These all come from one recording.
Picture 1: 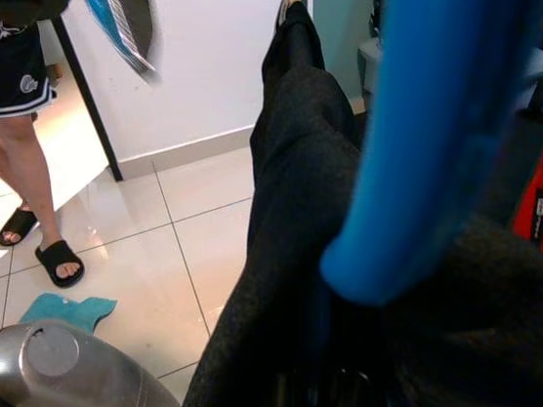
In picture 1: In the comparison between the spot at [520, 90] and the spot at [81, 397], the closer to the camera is the spot at [520, 90].
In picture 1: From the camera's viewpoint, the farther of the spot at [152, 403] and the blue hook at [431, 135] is the spot at [152, 403].
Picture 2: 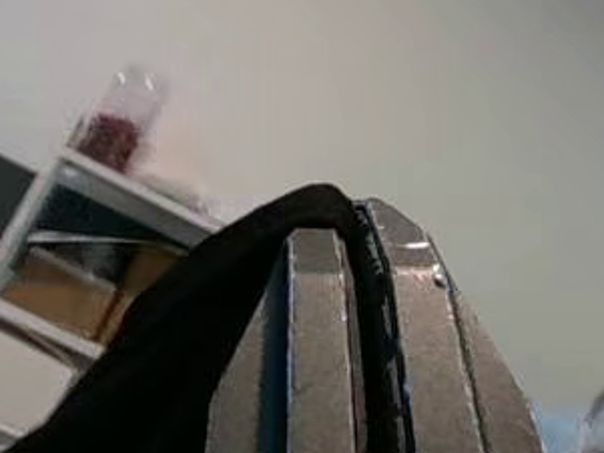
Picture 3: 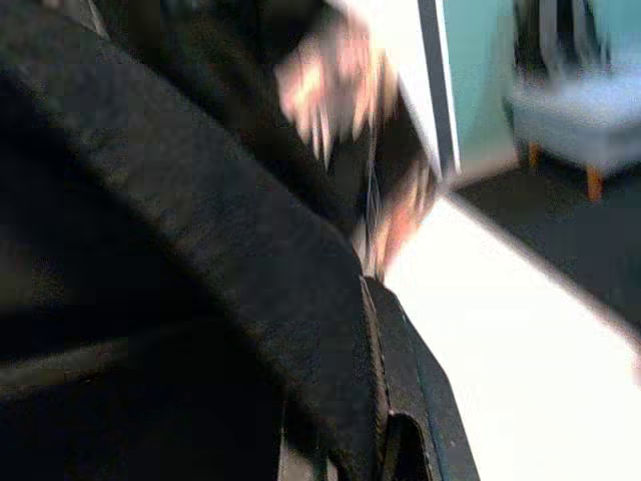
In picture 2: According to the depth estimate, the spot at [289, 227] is 107 millimetres from the camera.
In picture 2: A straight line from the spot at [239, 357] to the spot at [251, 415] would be 8 millimetres long.
